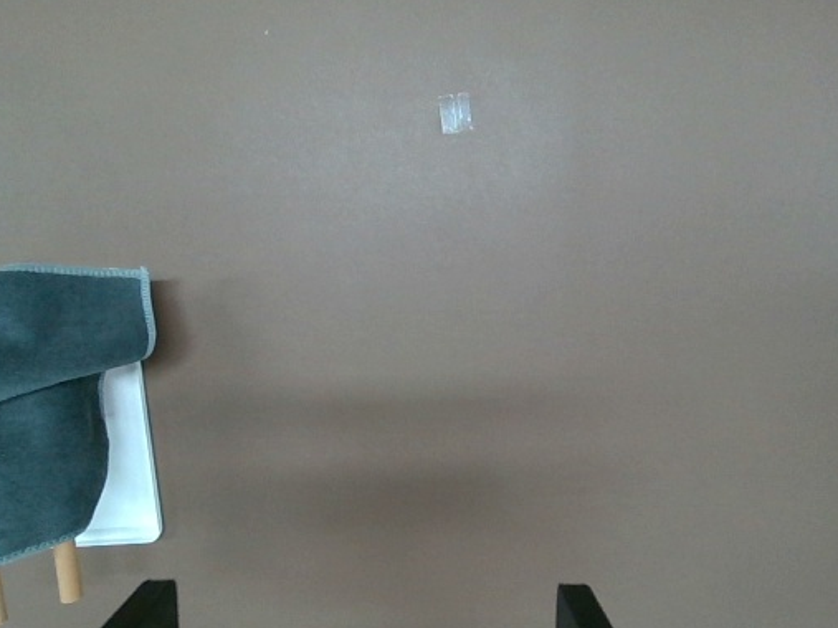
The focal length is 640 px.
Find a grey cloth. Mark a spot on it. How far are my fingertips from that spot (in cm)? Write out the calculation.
Where the fingertips would meet: at (370, 596), depth ≈ 16.4 cm
Grey cloth: at (17, 342), depth ≈ 42.1 cm
Ahead = object depth − fingertip depth = 42.1 − 16.4 = 25.7 cm
Right of the fingertips ≈ -25.0 cm
Down from the fingertips ≈ -7.0 cm
Total distance = √(ahead² + right² + down²) = √(25.7² + (-25.0)² + (-7.0)²) = 36.5 cm
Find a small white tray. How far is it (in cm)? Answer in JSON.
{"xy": [128, 519], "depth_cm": 55.9}
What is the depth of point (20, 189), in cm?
52.0
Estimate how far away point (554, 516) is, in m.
0.565
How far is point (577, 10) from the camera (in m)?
0.498
